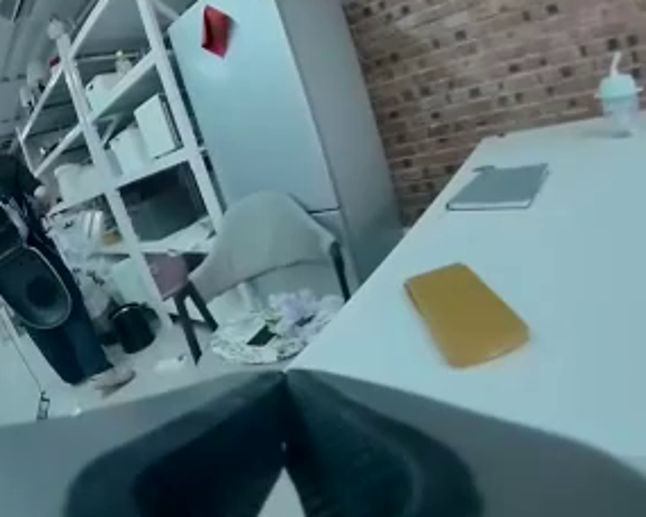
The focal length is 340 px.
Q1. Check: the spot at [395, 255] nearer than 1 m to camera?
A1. Yes.

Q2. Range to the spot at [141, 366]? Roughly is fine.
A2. 1.8 m.

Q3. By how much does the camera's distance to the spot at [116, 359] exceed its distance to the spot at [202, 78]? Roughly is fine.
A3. 0.9 m.

